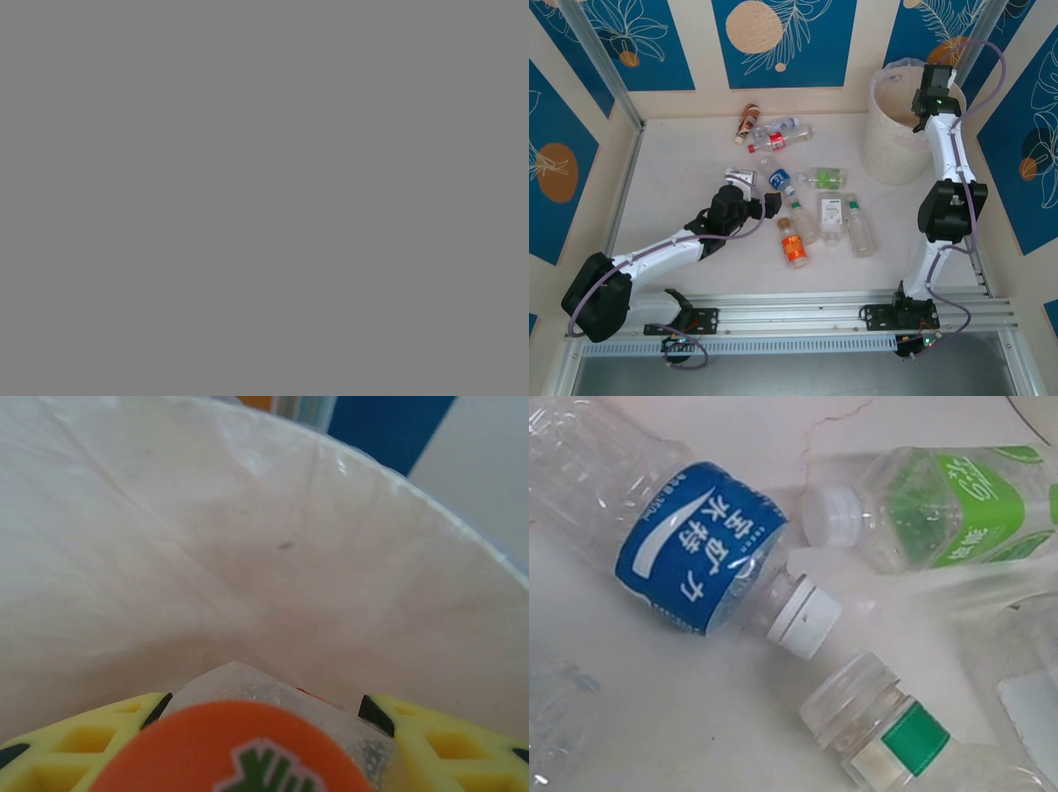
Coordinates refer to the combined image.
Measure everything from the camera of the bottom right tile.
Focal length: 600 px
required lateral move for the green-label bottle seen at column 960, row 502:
right
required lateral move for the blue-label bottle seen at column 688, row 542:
left
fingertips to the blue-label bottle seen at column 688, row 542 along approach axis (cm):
13.8
